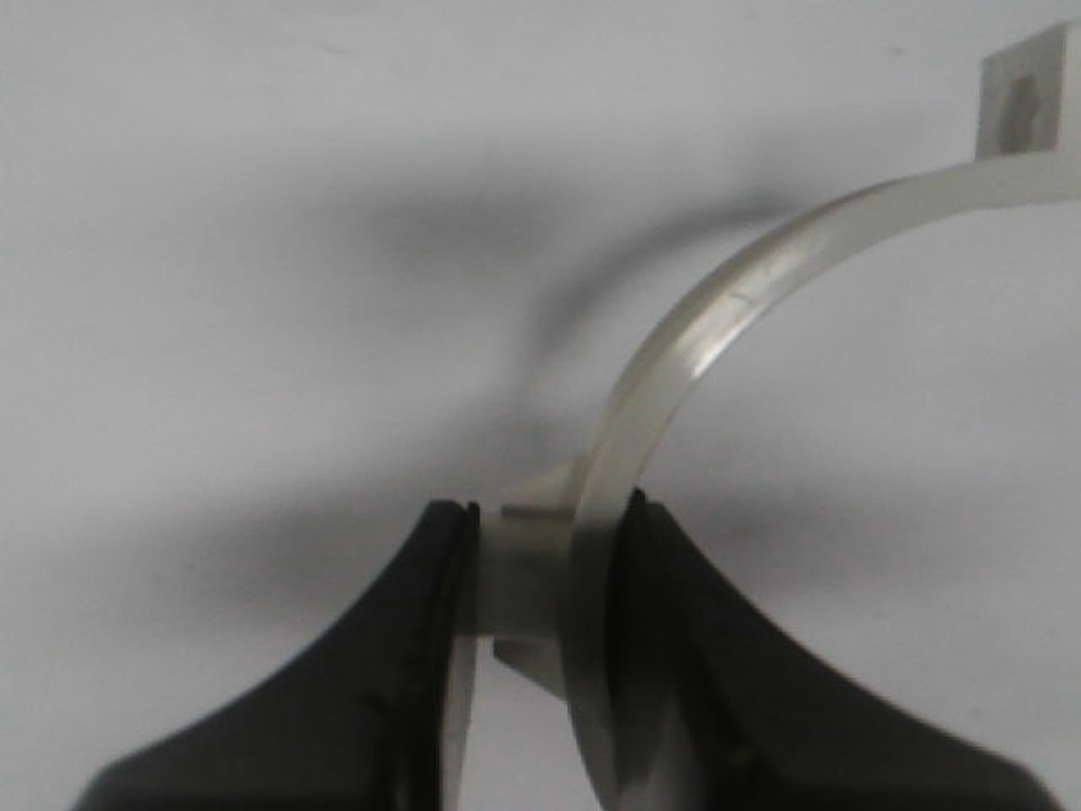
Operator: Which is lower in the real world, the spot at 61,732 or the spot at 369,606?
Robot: spot at 61,732
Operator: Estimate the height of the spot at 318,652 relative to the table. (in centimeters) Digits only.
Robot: 10.1
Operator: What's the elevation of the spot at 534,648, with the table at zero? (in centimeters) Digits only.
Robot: 6.3
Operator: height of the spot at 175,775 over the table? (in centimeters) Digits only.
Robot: 12.4
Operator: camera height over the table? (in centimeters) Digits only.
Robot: 18.1
